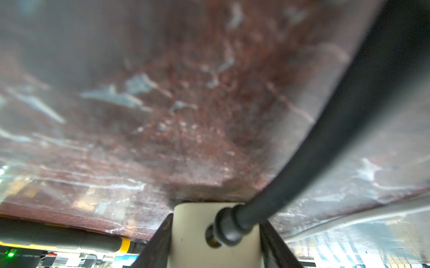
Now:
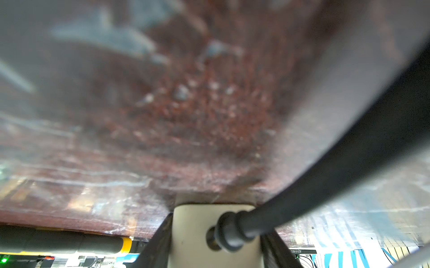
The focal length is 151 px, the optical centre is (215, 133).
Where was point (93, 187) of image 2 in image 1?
[98, 189]
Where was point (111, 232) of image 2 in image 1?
[111, 232]
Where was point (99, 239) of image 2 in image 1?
[100, 238]
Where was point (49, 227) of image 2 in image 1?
[56, 223]
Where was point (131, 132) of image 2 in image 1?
[128, 149]
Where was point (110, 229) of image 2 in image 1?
[111, 228]
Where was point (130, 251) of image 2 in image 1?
[128, 251]
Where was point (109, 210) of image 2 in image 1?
[110, 210]
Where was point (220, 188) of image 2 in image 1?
[203, 194]
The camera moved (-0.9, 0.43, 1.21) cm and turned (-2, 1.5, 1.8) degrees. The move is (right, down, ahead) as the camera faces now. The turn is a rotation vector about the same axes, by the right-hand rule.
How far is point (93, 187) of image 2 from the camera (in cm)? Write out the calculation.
Match in image 1: (98, 189)
Lens distortion: small
Corrected for the turn = (98, 189) rotated by (2, -1.5, -1.8) degrees = (95, 188)
Shift in x = 95 - 93 = 2 px, too small to triangulate
Depth by eye ≈ 6.1 cm
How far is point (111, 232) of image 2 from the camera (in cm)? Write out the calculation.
Match in image 1: (111, 232)
Lens distortion: small, but non-square pixels can throw off triangulation
Depth by eye ≈ 15.8 cm
